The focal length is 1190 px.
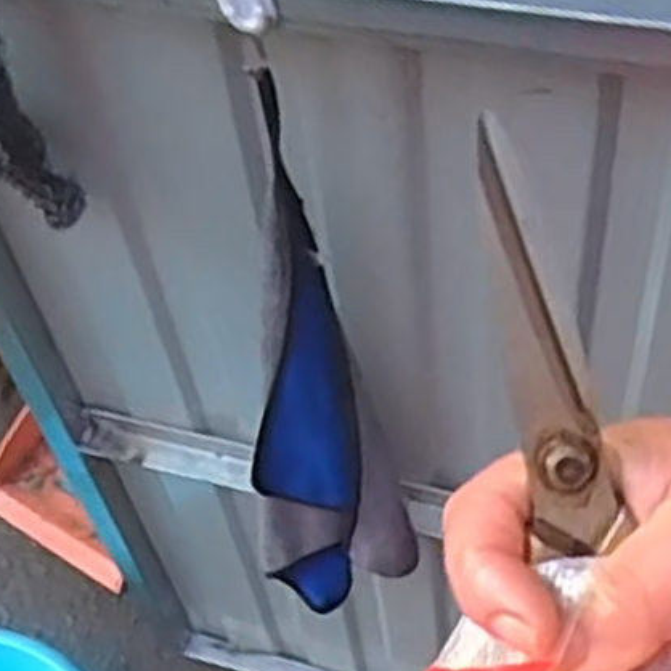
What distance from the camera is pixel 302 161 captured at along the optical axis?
27.21 inches

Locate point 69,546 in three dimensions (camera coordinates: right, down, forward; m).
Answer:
(-0.357, 0.285, 1.583)

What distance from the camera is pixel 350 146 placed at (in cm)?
68.7

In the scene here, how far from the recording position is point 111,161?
0.747 metres

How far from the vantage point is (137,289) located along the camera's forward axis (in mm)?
849

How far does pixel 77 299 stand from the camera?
0.872 m

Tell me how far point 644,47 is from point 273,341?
301 millimetres

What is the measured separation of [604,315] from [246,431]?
0.332 m

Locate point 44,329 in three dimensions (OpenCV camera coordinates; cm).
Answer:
(-22.2, -0.3, 91.5)

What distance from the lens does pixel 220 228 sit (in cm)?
78.0

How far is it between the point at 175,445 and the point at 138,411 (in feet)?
0.135

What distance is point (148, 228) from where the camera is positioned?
79.4 centimetres

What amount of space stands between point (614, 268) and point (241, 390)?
12.80 inches

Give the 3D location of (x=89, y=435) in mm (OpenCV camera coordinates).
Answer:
(-208, 86, 1002)

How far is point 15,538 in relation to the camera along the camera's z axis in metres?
1.599

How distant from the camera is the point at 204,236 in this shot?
0.789 m
